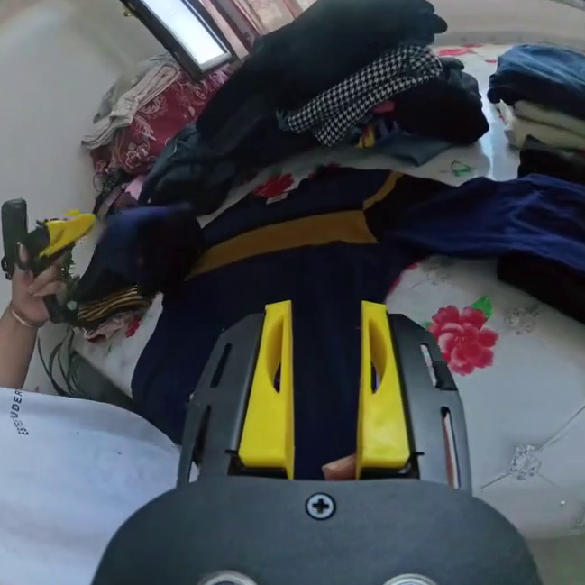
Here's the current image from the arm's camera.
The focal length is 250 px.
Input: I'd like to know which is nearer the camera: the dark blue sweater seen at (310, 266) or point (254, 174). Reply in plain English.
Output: Out of the dark blue sweater seen at (310, 266) and point (254, 174), closest to the camera is the dark blue sweater seen at (310, 266).
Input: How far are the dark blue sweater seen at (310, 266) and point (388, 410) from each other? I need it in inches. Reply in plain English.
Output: The vector from the dark blue sweater seen at (310, 266) to point (388, 410) has a length of 13.2 inches.
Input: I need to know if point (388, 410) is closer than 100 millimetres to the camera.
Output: yes
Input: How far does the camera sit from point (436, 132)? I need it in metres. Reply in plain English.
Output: From the lens, point (436, 132) is about 0.379 metres away.
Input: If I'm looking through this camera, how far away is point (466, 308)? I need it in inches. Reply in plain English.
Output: Along the camera's viewing axis, point (466, 308) is 9.5 inches out.
